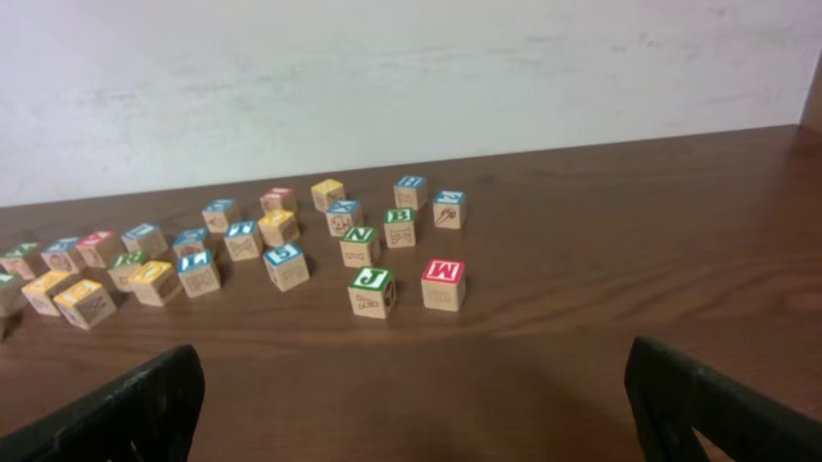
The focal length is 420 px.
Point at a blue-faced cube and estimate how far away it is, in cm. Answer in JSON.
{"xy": [450, 203], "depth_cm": 43.8}
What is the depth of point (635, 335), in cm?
30.0
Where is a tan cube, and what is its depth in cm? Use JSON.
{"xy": [84, 302], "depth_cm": 36.7}
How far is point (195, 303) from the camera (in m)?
0.39
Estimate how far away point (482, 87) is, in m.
0.56
